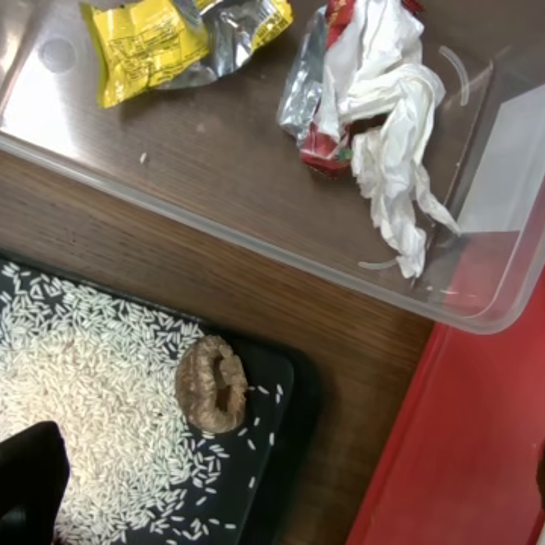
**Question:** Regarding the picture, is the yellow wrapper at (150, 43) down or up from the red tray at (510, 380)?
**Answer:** up

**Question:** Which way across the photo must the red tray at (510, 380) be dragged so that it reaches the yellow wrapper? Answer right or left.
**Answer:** left

